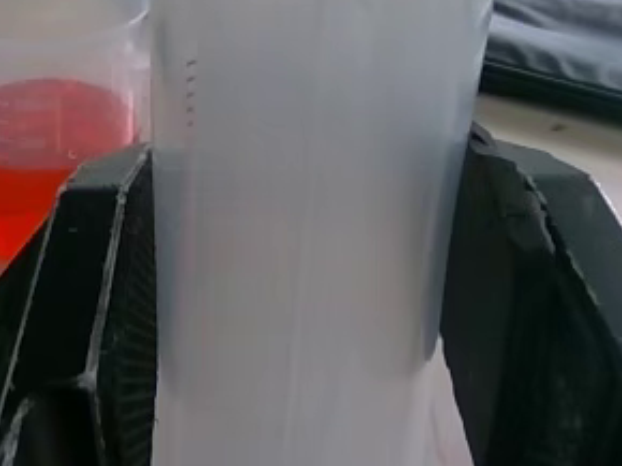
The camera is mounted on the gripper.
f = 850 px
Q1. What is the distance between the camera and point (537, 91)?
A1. About 0.405 m from the camera.

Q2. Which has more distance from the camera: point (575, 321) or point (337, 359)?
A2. That would be point (337, 359).

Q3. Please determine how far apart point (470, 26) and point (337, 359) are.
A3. The distance is about 0.038 m.

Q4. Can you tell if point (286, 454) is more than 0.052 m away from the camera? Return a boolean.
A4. True

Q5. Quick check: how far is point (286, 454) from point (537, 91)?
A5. approx 0.337 m

